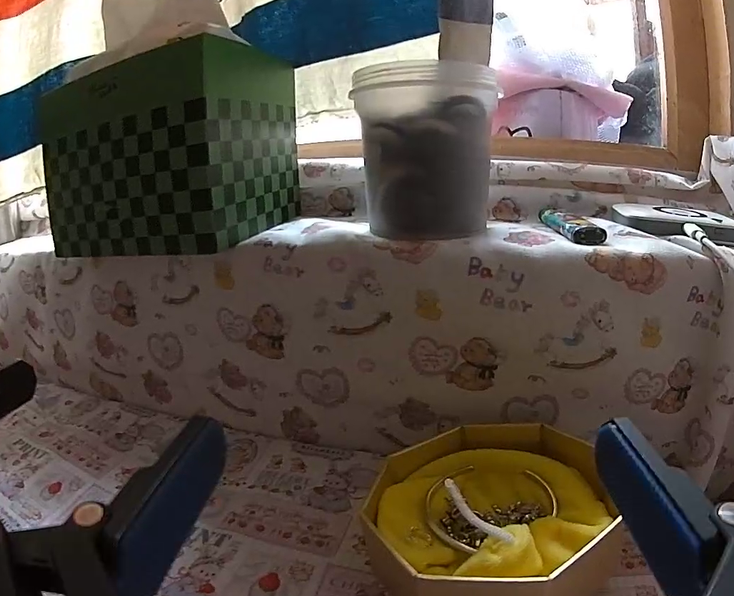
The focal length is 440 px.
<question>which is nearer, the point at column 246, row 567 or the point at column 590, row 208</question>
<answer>point at column 246, row 567</answer>
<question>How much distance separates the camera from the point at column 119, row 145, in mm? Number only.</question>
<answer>239</answer>
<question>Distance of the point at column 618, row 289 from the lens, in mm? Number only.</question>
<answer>208</answer>
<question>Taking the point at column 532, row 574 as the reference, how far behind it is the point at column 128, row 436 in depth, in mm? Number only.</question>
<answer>158</answer>
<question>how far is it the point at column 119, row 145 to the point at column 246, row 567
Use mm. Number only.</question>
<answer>259</answer>
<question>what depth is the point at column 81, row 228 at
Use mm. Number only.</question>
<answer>271</answer>
